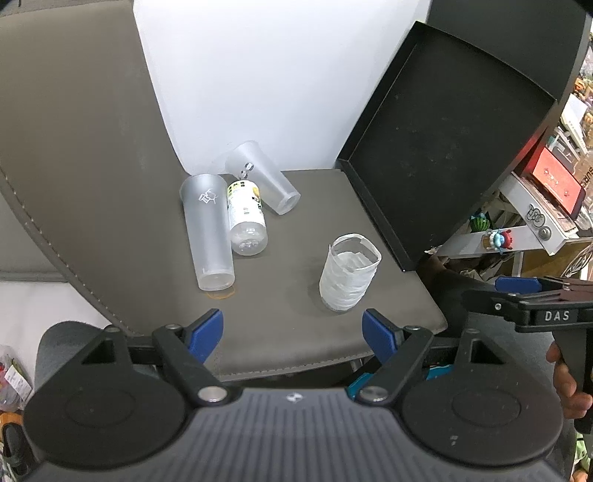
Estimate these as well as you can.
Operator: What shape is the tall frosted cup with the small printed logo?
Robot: It is a tall, slightly tapered cylinder.
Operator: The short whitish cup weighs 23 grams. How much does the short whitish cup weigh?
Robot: 23 grams
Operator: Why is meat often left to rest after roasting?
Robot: Resting helps the meat keep its juices when it is cut.
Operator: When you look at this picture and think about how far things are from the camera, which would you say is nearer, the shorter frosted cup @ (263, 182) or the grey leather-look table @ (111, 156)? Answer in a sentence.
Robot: When the shorter frosted cup @ (263, 182) and the grey leather-look table @ (111, 156) are compared by distance to the camera, the closer is the grey leather-look table.
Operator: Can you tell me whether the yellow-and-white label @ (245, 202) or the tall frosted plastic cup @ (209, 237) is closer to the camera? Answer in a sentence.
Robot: Of the two, the yellow-and-white label @ (245, 202) and the tall frosted plastic cup @ (209, 237), the one nearest the camera is the tall frosted plastic cup.
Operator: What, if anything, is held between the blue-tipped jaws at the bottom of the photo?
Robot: Nothing is held between the blue-tipped jaws.
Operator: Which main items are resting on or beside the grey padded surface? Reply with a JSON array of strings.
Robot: ["tall frosted cup", "tipped-over frosted cup", "bottle with a printed label", "short whitish translucent cup", "black tray-like panel"]
